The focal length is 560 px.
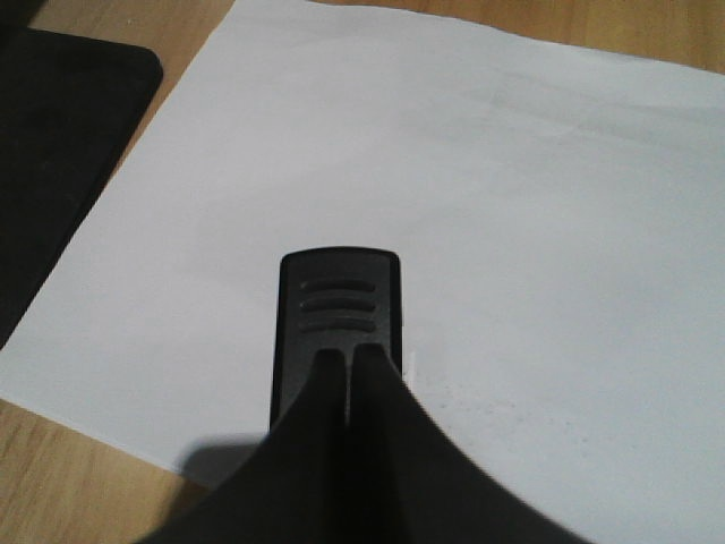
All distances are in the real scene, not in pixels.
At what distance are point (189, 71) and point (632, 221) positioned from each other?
0.212m

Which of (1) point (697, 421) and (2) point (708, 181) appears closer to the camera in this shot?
(1) point (697, 421)

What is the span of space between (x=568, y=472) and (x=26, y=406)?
18.8cm

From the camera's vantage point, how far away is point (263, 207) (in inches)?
9.34

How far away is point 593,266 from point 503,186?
0.048 metres

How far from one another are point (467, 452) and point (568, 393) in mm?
40

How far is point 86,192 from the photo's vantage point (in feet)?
0.786

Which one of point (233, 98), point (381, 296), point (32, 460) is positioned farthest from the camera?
point (233, 98)

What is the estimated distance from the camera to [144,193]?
0.245m

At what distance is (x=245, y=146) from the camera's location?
0.827ft

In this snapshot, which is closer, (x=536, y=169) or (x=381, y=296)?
(x=381, y=296)

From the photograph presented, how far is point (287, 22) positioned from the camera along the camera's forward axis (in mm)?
282

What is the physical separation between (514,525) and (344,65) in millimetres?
240

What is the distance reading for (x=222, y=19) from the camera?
0.288m

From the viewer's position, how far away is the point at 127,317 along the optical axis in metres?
0.223

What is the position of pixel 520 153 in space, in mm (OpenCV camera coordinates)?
(75, -43, 237)

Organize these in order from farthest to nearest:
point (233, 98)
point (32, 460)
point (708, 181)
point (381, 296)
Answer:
point (233, 98) > point (708, 181) > point (32, 460) > point (381, 296)

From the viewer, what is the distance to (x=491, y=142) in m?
0.242

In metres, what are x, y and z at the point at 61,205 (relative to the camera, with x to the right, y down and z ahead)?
(-0.120, -0.021, 0.236)

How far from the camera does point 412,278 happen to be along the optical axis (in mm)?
217

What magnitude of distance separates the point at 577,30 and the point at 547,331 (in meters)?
0.152

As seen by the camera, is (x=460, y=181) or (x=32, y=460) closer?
(x=32, y=460)

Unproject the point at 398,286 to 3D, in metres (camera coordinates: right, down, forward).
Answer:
(0.016, 0.010, 0.169)
